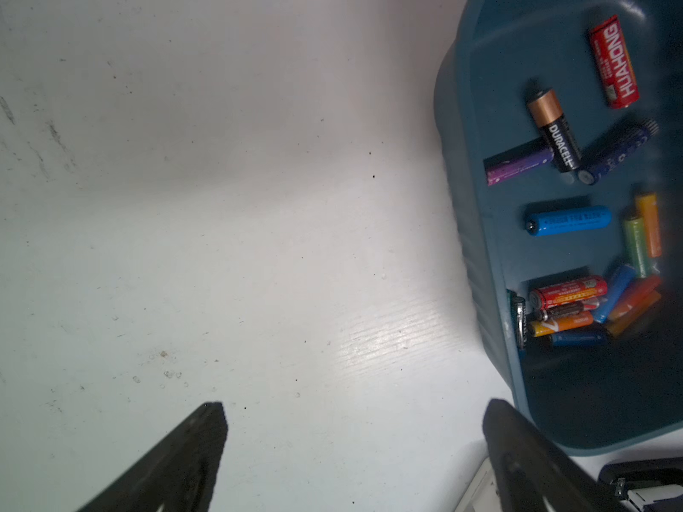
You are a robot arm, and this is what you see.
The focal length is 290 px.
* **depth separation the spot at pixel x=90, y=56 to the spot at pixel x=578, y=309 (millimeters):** 28
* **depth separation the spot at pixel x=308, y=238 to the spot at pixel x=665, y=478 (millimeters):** 44
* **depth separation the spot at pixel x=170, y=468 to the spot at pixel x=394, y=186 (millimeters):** 110
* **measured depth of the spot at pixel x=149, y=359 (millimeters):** 207
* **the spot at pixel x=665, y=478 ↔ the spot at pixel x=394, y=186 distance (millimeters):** 335
